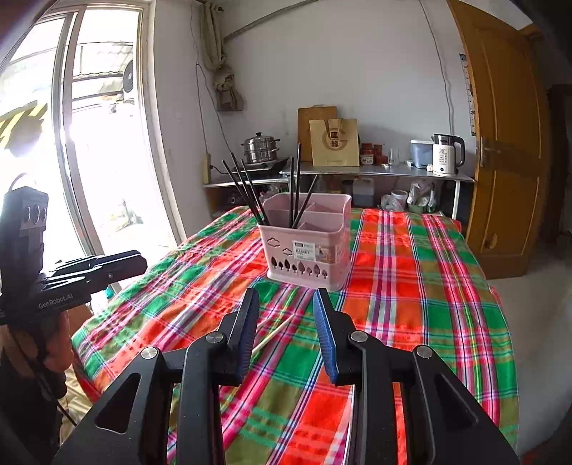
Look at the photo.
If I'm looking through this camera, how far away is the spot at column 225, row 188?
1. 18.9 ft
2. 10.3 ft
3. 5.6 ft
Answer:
3.
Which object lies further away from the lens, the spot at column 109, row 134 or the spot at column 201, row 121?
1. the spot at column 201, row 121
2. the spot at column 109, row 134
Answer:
2.
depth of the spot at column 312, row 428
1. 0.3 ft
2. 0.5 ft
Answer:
2.
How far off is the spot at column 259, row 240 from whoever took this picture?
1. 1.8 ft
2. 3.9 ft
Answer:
1.
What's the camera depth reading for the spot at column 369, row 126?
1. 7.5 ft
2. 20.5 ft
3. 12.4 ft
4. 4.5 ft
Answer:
4.
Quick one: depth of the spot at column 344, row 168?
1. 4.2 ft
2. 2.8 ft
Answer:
1.
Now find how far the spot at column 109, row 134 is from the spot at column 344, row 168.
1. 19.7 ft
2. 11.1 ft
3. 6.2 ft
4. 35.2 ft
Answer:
2.
